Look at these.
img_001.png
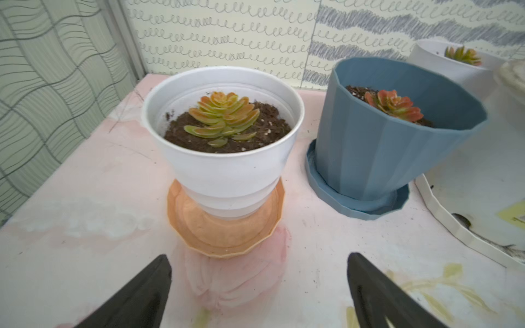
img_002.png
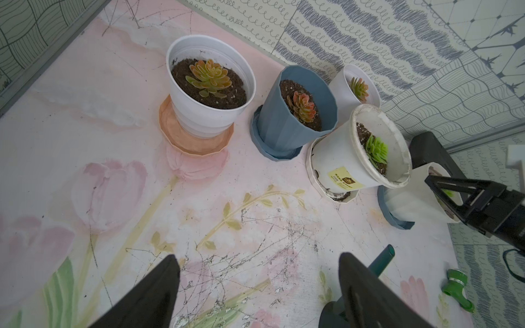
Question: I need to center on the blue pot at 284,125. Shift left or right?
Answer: right

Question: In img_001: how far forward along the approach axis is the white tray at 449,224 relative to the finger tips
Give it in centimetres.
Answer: 10.1

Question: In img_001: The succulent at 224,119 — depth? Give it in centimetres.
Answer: 15.8

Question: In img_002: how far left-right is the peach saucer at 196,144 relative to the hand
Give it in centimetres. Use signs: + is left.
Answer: +11.6

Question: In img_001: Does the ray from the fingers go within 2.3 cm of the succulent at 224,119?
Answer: nope

